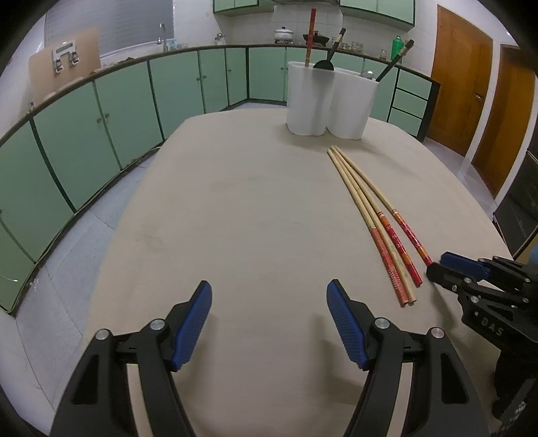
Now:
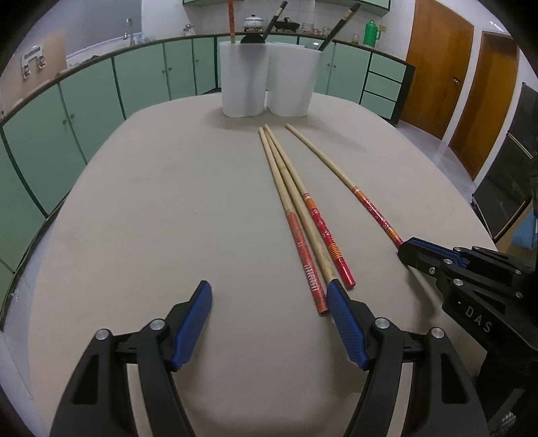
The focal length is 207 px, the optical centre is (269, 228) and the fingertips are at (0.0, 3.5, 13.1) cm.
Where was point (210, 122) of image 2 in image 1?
[279, 138]
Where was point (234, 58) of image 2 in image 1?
[307, 81]
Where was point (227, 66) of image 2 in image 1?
[299, 88]
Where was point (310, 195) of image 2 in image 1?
[383, 214]
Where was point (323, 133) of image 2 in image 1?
[379, 157]
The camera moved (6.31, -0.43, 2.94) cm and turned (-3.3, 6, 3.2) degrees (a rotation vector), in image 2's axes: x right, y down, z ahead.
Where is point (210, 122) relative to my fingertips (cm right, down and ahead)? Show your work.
Same point in image 1: (279, 138)
Lens distortion: too large to triangulate
Depth ≈ 26.7 cm
Right of the camera ≈ -8.6 cm
Down from the camera ≈ -15.5 cm
From the fingertips = (right, down, depth) − fingertips = (-8.6, -15.5, 26.7) − (0.0, 3.5, 13.1) = (-8.6, -19.0, 13.6) cm
Between the fingers? no
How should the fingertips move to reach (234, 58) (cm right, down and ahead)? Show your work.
Same point in image 1: (307, 81)
Lens distortion: too large to triangulate
Depth ≈ 19.8 cm
Right of the camera ≈ -4.5 cm
Down from the camera ≈ -22.2 cm
From the fingertips = (right, down, depth) − fingertips = (-4.5, -22.2, 19.8) − (0.0, 3.5, 13.1) = (-4.5, -25.7, 6.7) cm
Between the fingers? no
